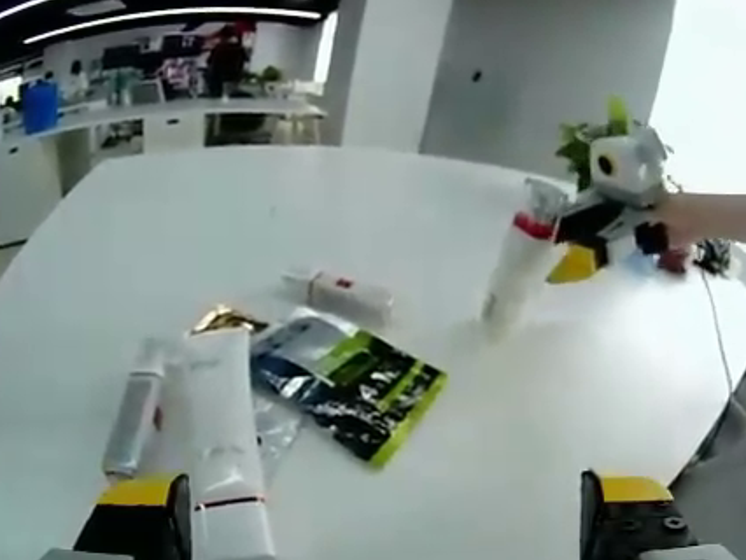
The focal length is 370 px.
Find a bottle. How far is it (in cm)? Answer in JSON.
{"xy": [359, 300], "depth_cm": 35.4}
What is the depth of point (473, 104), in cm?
282.0
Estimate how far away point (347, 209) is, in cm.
62.1
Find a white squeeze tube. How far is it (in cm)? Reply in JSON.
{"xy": [235, 543], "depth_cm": 15.5}
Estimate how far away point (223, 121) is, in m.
2.730
